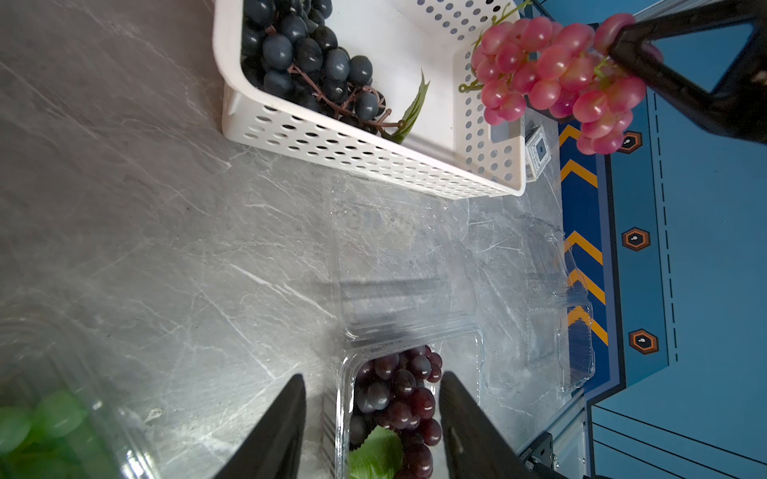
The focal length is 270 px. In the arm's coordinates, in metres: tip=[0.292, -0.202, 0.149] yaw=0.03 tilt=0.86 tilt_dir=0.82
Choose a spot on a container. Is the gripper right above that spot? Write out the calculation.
Container: at (81, 440)
Spot straight below the gripper: (261, 324)
Gap right in the image ~ -0.088 m
Gap up in the image ~ -0.042 m
Image right, in the arm's axes = (cos(yaw), sin(yaw)) = (cos(0.03), sin(0.03)) = (1.000, 0.030)
Image up, in the arm's axes = (-sin(yaw), cos(yaw)) = (-0.030, 1.000)
Move = gap right * image right + gap up * image up = -0.088 * (1.000, 0.030) + (-0.042) * (-0.030, 1.000) = (-0.087, -0.045) m
Goal = tip + move = (0.292, -0.202) + (-0.087, -0.045) = (0.205, -0.247) m
Distance to move = sqrt((-0.087)**2 + (-0.045)**2) = 0.098 m
Lined up (within 0.02 m)? 0.098 >= 0.02, so no
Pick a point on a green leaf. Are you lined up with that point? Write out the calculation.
Green leaf: at (376, 460)
Spot straight below the gripper: (261, 324)
Gap right in the image ~ 0.066 m
Gap up in the image ~ -0.090 m
Image right, in the arm's axes = (cos(yaw), sin(yaw)) = (cos(0.03), sin(0.03)) = (1.000, 0.030)
Image up, in the arm's axes = (-sin(yaw), cos(yaw)) = (-0.030, 1.000)
Move = gap right * image right + gap up * image up = 0.066 * (1.000, 0.030) + (-0.090) * (-0.030, 1.000) = (0.069, -0.088) m
Goal = tip + move = (0.292, -0.202) + (0.069, -0.088) = (0.361, -0.290) m
Distance to move = sqrt(0.069**2 + (-0.088)**2) = 0.112 m
Lined up (within 0.02 m)? 0.112 >= 0.02, so no
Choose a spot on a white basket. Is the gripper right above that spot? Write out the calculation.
White basket: at (454, 152)
Spot straight below the gripper: (261, 324)
Gap right in the image ~ 0.234 m
Gap up in the image ~ 0.177 m
Image right, in the arm's axes = (cos(yaw), sin(yaw)) = (cos(0.03), sin(0.03)) = (1.000, 0.030)
Image up, in the arm's axes = (-sin(yaw), cos(yaw)) = (-0.030, 1.000)
Move = gap right * image right + gap up * image up = 0.234 * (1.000, 0.030) + 0.177 * (-0.030, 1.000) = (0.229, 0.184) m
Goal = tip + move = (0.292, -0.202) + (0.229, 0.184) = (0.521, -0.018) m
Distance to move = sqrt(0.229**2 + 0.184**2) = 0.294 m
Lined up (within 0.02 m)? 0.294 >= 0.02, so no
